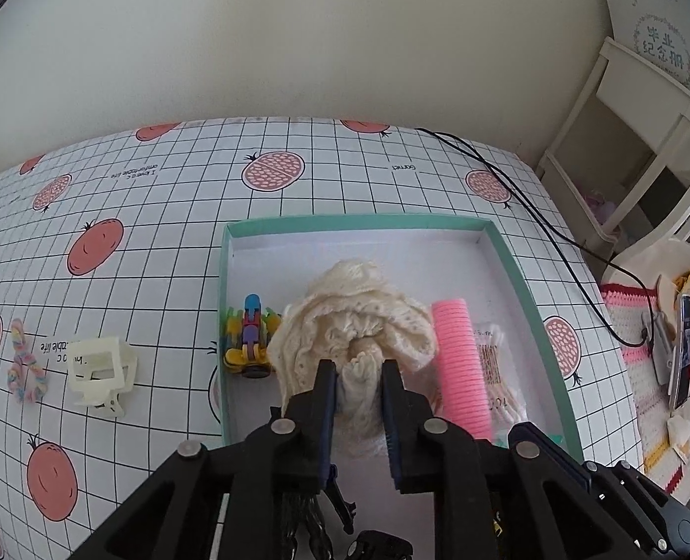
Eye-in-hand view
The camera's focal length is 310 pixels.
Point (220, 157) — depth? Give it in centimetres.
approx. 29.1 centimetres

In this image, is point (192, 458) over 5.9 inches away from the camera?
no

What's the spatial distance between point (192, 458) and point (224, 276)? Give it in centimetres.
approx. 14.3 centimetres

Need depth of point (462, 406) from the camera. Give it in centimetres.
approx. 13.1 centimetres

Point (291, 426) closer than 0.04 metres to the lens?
no

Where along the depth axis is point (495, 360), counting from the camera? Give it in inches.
approx. 6.7 inches

